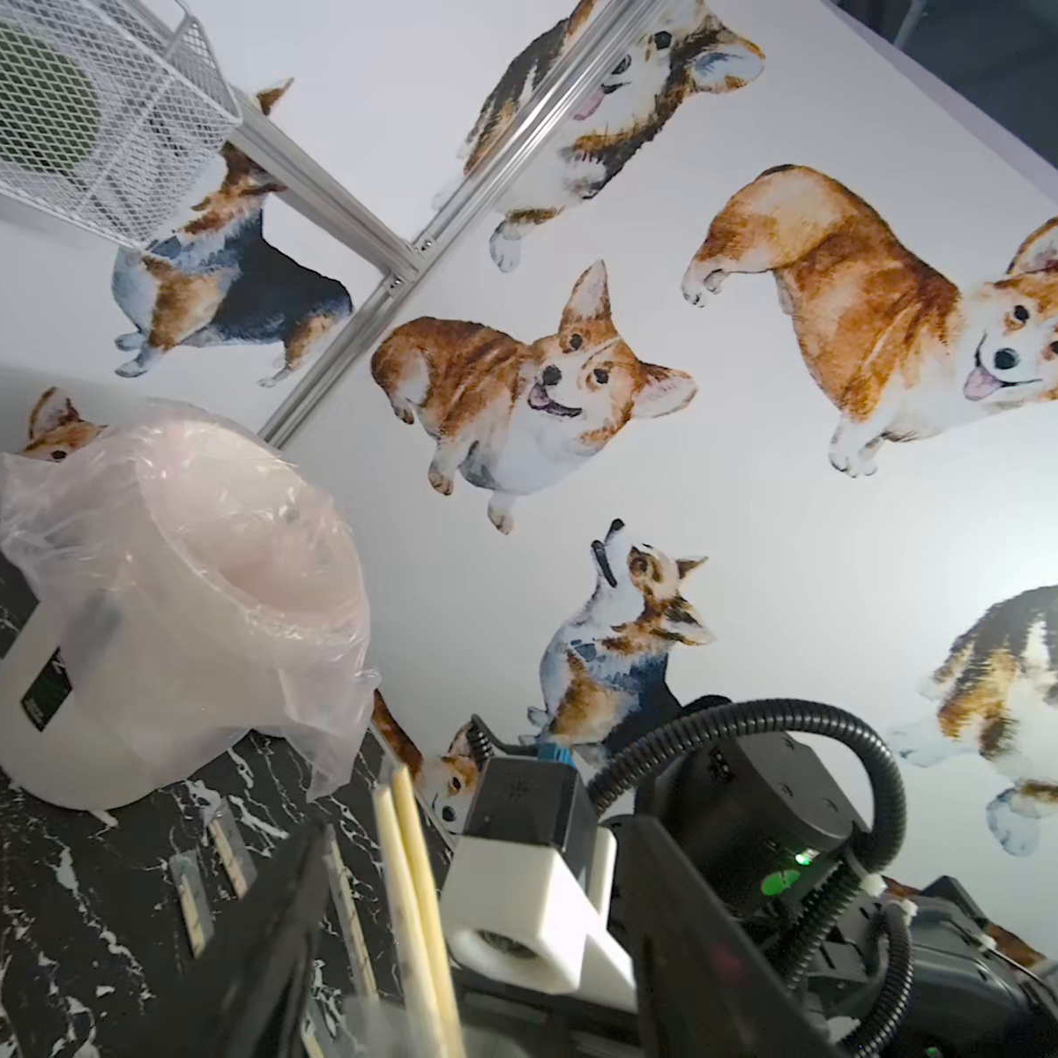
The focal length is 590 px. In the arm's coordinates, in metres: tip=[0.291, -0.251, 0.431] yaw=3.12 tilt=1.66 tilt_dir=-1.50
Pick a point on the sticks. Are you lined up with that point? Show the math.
Sticks: pixel (413, 908)
Going straight down, the gripper lands: below the image
Gap right in the image ~ 0.009 m
Gap up in the image ~ 0.012 m
Image right, in the arm's axes = (cos(yaw), sin(yaw)) = (cos(3.12), sin(3.12)) = (-1.000, 0.022)
Image up, in the arm's axes = (-sin(yaw), cos(yaw)) = (-0.022, -1.000)
Move = gap right * image right + gap up * image up = 0.009 * (-1.000, 0.022) + 0.012 * (-0.022, -1.000) = (-0.009, -0.012) m
Target = tip + move = (0.291, -0.251) + (-0.009, -0.012) = (0.282, -0.263) m
Distance to move = sqrt((-0.009)**2 + (-0.012)**2) = 0.015 m
Lined up (within 0.02 m)? 0.015 < 0.02, so yes
